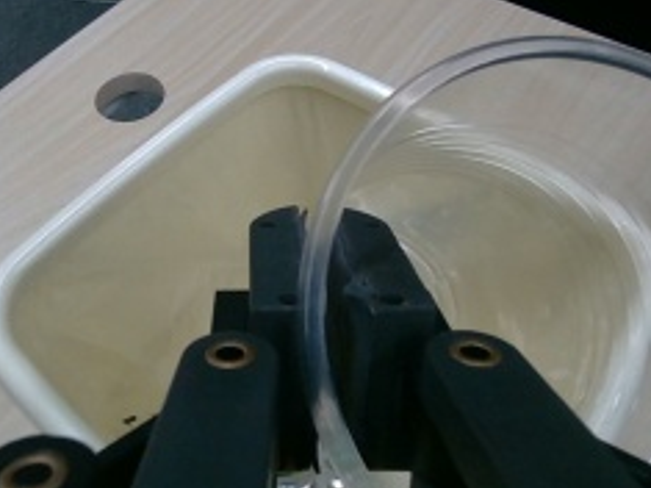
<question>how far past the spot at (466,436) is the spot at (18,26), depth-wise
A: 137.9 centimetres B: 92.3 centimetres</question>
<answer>A</answer>
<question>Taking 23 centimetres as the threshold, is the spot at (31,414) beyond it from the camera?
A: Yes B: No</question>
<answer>B</answer>
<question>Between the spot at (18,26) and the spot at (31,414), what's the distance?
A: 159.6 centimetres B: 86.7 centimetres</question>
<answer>A</answer>
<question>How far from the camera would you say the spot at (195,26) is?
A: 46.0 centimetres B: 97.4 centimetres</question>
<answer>A</answer>
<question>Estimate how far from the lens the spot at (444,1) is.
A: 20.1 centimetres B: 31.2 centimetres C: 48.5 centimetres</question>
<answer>C</answer>
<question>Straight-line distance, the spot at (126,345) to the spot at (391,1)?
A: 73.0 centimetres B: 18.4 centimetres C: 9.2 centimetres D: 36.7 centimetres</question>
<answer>D</answer>
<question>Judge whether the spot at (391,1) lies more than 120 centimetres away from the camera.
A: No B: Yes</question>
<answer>A</answer>
